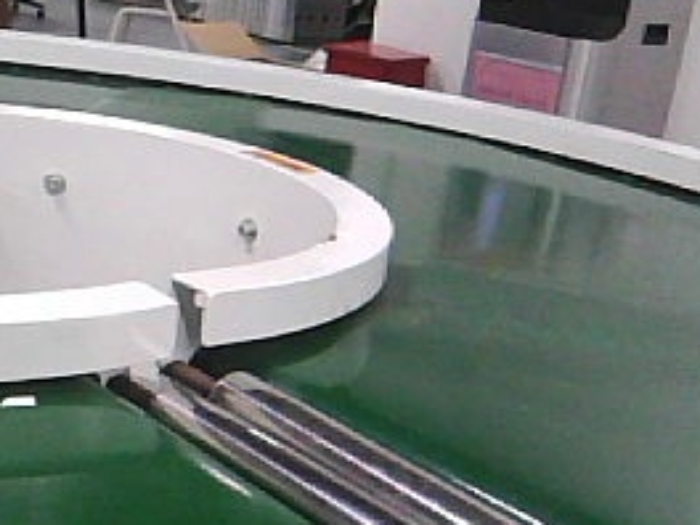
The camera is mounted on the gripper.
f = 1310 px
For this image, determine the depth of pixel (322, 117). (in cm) Looks like 156.8 cm.
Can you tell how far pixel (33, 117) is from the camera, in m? The depth is 1.133 m.
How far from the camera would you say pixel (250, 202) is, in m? I'd estimate 1.072 m.
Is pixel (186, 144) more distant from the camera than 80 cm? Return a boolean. True
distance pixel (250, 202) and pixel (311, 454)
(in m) approx 0.475 m
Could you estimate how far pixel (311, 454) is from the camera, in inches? I'd say 24.5 in.
